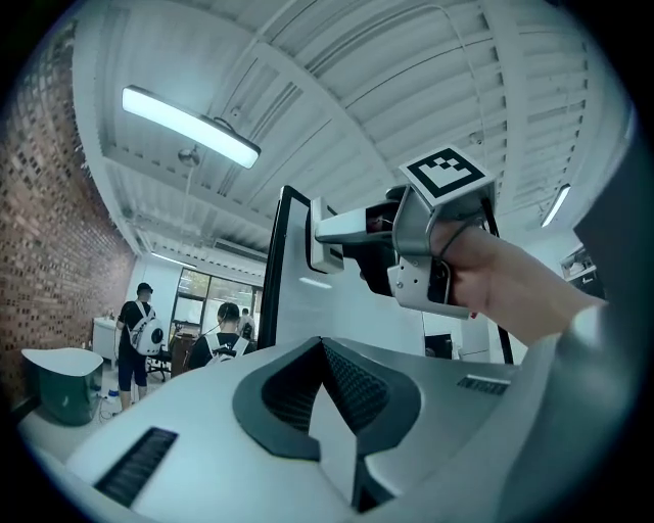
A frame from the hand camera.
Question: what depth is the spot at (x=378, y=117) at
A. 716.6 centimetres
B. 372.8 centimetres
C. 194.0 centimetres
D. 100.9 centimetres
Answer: D

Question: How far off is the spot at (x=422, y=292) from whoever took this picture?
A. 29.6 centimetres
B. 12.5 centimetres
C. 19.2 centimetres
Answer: B

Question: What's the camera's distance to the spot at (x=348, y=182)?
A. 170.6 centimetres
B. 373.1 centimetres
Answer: A

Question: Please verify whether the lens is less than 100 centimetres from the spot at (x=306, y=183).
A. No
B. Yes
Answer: A

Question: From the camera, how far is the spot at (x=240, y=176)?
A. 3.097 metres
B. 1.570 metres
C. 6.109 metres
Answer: B

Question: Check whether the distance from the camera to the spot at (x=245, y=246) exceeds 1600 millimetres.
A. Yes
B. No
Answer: A

